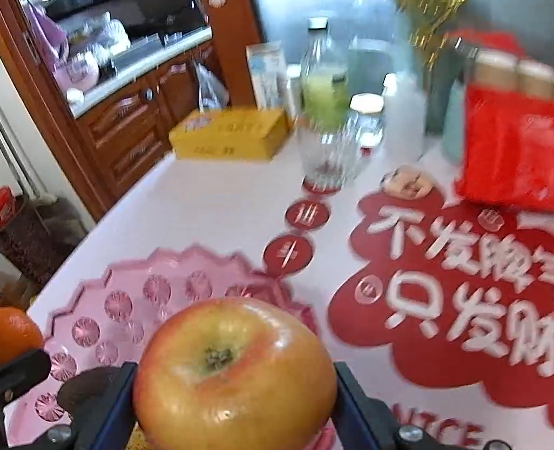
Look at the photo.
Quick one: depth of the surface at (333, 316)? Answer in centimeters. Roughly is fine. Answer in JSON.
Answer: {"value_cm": 30}
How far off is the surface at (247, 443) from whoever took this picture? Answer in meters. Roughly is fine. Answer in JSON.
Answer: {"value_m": 0.07}
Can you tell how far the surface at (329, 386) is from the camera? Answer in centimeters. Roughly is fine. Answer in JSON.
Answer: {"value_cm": 9}
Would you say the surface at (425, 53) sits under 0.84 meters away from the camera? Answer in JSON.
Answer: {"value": true}
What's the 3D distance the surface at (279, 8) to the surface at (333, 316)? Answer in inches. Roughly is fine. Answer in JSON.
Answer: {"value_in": 21}
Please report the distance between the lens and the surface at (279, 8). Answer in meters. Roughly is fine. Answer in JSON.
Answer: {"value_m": 0.51}
